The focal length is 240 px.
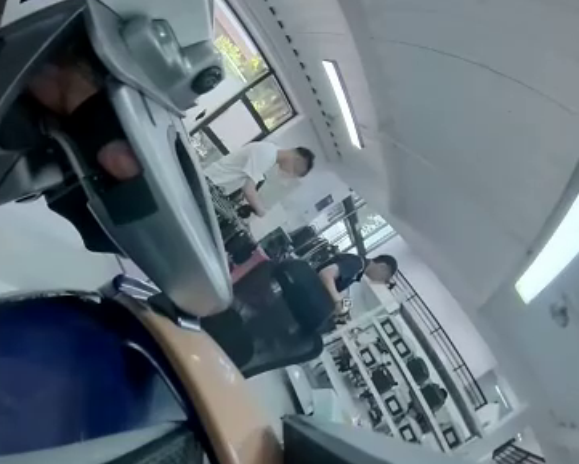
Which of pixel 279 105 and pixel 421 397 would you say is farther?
pixel 279 105

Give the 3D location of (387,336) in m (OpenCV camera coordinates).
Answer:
(1.240, 1.204, 2.741)

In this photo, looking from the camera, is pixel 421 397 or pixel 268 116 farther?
pixel 268 116

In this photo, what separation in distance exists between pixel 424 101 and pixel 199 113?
3.28 m

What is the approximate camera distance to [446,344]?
6.55 m

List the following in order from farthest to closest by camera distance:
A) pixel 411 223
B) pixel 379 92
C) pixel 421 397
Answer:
pixel 411 223, pixel 379 92, pixel 421 397

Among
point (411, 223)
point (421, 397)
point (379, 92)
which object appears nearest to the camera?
point (421, 397)

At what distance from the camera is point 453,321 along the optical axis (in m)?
6.81

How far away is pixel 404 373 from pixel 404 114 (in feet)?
9.10

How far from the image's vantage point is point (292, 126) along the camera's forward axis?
447.2cm

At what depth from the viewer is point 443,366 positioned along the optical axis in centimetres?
235.3

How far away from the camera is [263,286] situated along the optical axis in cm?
113.0

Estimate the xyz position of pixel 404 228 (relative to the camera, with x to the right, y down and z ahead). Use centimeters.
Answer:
(182.8, -10.7, 386.0)

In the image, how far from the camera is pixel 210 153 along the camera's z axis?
444.5cm

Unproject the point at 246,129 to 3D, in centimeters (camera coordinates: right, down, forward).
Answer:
(-72.7, -188.2, 442.2)

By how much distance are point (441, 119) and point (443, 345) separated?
23.329ft

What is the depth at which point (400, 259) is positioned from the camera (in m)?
8.01

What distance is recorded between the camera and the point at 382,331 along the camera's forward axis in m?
2.79

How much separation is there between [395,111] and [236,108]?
2.62 meters

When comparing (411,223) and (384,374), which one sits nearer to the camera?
(384,374)

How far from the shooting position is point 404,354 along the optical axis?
2.54 metres

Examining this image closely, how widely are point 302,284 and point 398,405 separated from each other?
2382 millimetres

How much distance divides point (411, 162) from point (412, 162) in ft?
0.08
